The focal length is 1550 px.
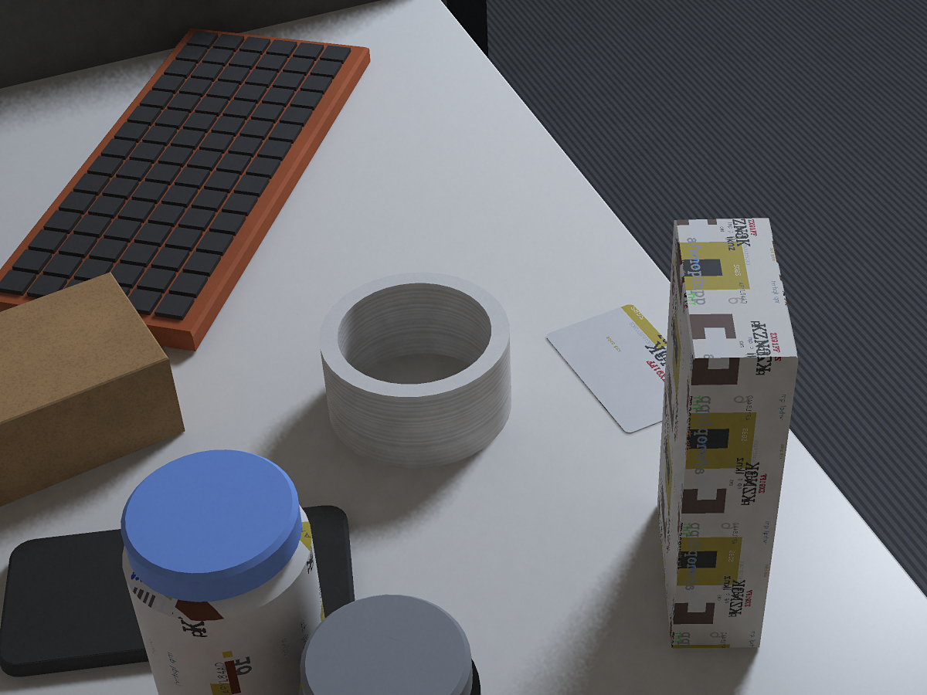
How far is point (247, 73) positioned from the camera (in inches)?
39.90

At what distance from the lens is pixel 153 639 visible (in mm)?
567

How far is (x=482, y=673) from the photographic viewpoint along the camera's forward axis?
2.185 feet

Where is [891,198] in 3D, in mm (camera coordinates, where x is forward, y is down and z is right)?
(2257, -217, 621)

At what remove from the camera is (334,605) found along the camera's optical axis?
2.253ft

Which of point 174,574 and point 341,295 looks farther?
point 341,295

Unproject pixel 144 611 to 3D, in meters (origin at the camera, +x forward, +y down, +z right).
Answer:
(0.558, 0.095, -0.115)

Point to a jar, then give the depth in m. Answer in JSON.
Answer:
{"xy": [221, 574], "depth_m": 0.536}

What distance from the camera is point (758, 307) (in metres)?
0.580

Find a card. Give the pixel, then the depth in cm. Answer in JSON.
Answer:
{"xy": [618, 364], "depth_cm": 80.9}

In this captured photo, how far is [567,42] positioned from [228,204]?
1800 millimetres

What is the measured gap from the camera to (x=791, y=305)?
208.6 cm

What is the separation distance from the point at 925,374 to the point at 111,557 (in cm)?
146.7

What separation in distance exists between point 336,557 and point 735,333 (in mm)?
232

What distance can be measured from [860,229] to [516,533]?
1.594 meters

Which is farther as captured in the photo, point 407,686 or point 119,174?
point 119,174

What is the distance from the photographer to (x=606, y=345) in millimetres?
820

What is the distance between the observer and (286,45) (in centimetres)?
103.5

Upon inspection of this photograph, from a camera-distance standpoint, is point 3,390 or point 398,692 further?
point 3,390
